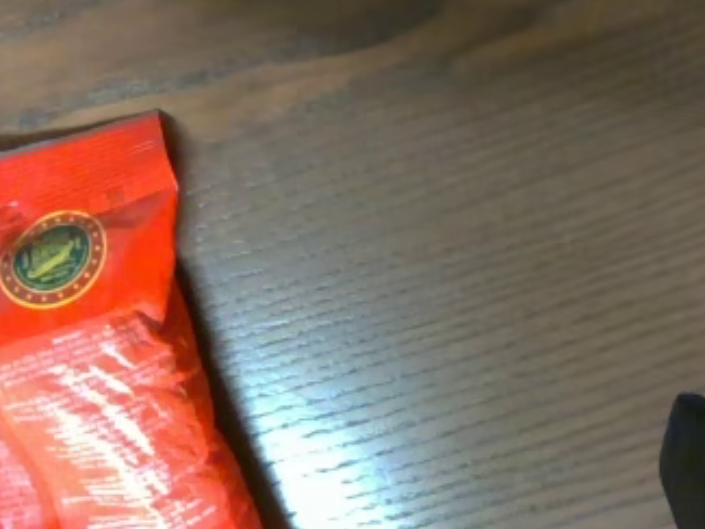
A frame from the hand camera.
### Would pixel (131,174) be farther from the viewpoint than pixel (638,460)? (yes/no)
no

### Give the depth of pixel (61,72) relative to the camera.
192 mm

### Along the viewing direction, how far away is pixel (187,391)?
185 mm

### For this image, is pixel (465,211) less than 500 mm away from the camera? (yes/no)
yes

### 80 mm — is pixel (24,161) closer than that to the camera? (yes/no)
no

